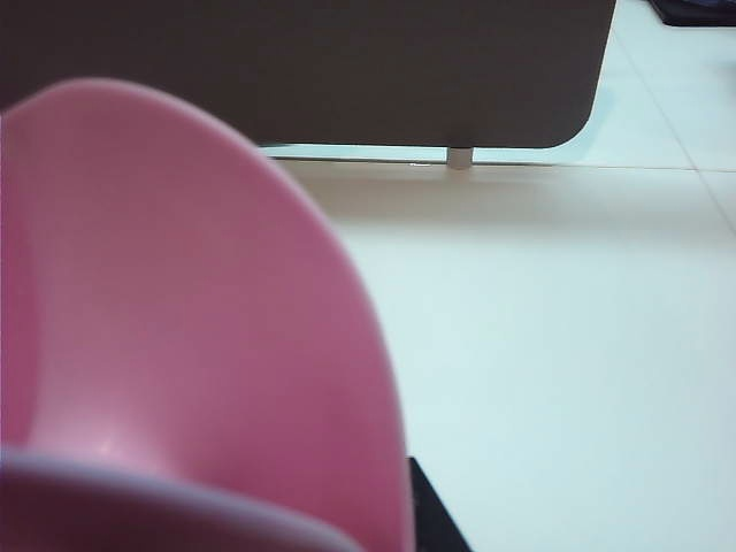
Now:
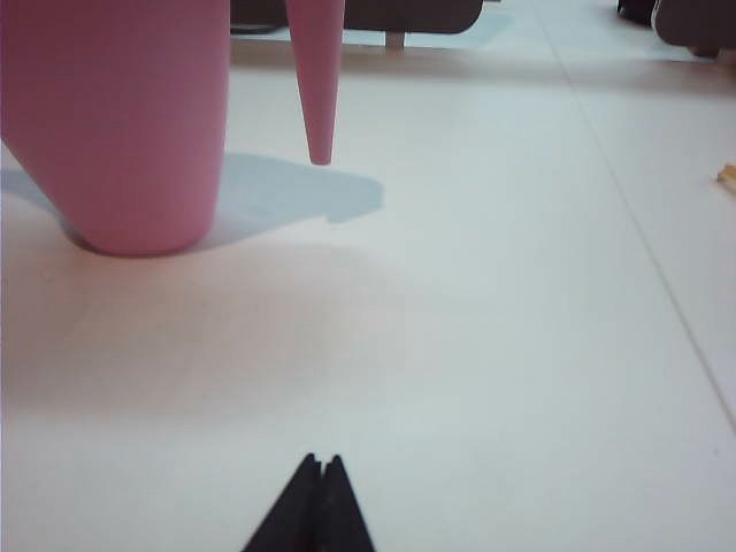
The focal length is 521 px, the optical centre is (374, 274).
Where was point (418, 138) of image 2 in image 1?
[528, 395]
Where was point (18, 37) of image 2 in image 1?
out of view
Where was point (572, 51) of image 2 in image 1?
[716, 158]
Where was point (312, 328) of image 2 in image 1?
out of view
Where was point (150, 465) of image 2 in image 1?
out of view
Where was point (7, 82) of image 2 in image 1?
out of view
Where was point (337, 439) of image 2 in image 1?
out of view
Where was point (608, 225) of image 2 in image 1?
out of view
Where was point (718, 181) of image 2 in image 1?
out of view
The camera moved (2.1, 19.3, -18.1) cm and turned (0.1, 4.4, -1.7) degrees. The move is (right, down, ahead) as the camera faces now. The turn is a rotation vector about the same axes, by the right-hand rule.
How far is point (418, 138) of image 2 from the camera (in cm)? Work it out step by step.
In image 1: (528, 395)
Lens distortion: small
Without the rotation = (528, 395) rotated by (-0.1, -4.4, 1.7) degrees = (482, 397)
Disparity in y = 397 − 138 = 259 px
Pixels from centre = 397 − 274 = 123 px
Depth = (focal length × move down − pixels from centre × move ahead) ÷ disparity = (521 × 19.3 − 123 × (-18.1)) ÷ 259 = (10055.3 − (-2226.3)) ÷ 259 = 12281.6 ÷ 259 = 47.4 cm
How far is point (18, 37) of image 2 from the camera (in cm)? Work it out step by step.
In image 1: out of view, so can't triangulate
Depth by eye ≈ 22.1 cm
